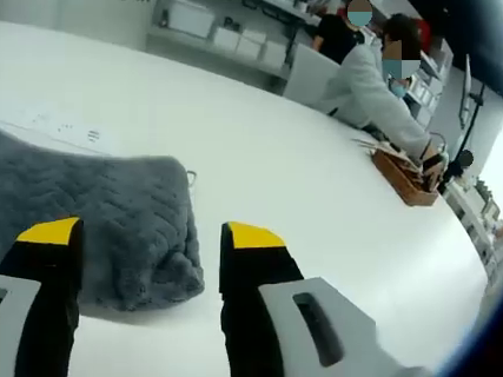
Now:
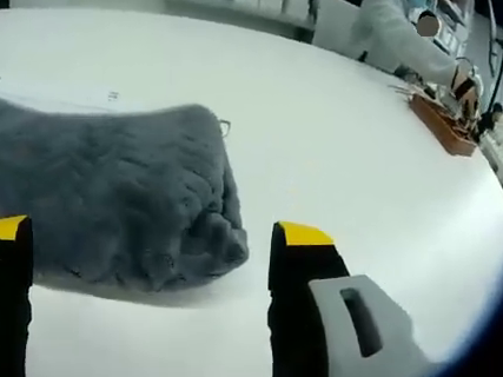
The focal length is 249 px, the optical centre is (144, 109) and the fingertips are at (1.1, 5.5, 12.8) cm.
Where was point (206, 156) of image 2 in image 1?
[174, 205]
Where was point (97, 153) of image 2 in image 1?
[78, 191]
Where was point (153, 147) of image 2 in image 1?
[131, 193]
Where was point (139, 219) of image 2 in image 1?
[117, 253]
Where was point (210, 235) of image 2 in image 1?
[174, 270]
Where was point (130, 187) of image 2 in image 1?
[109, 226]
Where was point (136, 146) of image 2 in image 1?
[116, 190]
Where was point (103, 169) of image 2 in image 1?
[85, 207]
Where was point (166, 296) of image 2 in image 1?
[137, 316]
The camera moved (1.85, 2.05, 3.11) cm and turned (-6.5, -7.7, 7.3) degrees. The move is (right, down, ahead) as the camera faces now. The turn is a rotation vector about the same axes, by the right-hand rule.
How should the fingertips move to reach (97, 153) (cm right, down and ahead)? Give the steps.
Same point in image 1: (78, 191)
Lens distortion: small
With the camera's turn undone = (78, 191) rotated by (6.5, 7.7, -7.3) degrees = (123, 164)
Parallax in x = 123 - 97 = 26 px
Pixels from centre = 123 - 144 = -21 px
Depth = (focal length × move right - pixels from centre × move ahead) / parallax = (249 × 1.85 - (-21) × 3.11) / 26 = (460.65 - (-65.31)) / 26 = 525.96 / 26 = 20.2 cm
Right of the camera ≈ -4.0 cm
Down from the camera ≈ 3.7 cm
From the fingertips = (right, down, depth) - fingertips = (-4.0, 3.7, 20.2) - (1.1, 5.5, 12.8) = (-5.1, -1.8, 7.4) cm
Would closing now pinch that exact spot? no
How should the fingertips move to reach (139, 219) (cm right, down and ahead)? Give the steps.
Same point in image 1: (117, 253)
Lens distortion: large, but it mostly cancels out here
With the camera's turn undone = (117, 253) rotated by (6.5, 7.7, -7.3) degrees = (167, 217)
Parallax in x = 167 - 139 = 28 px
Pixels from centre = 167 - 144 = 23 px
Depth = (focal length × move right - pixels from centre × move ahead) / parallax = (249 × 1.85 - 23 × 3.11) / 28 = (460.65 - 71.53) / 28 = 389.12 / 28 = 13.9 cm
Right of the camera ≈ -0.3 cm
Down from the camera ≈ 6.6 cm
From the fingertips = (right, down, depth) - fingertips = (-0.3, 6.6, 13.9) - (1.1, 5.5, 12.8) = (-1.4, 1.1, 1.1) cm
Would closing now pinch that exact spot? maybe
